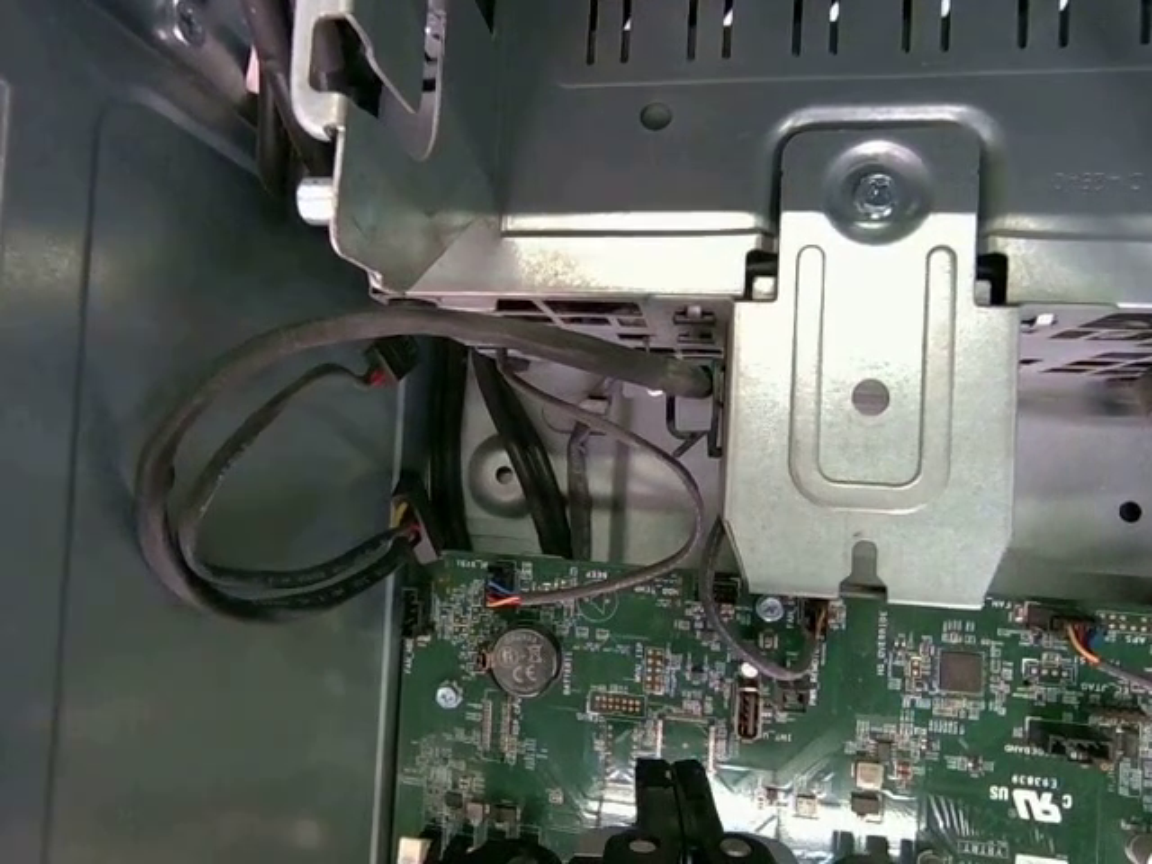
the metal bracket camera distance	123 mm
the coin battery est. width	21 mm
spatial distance the coin battery at column 522, row 661 to the metal bracket at column 882, row 359	138 mm
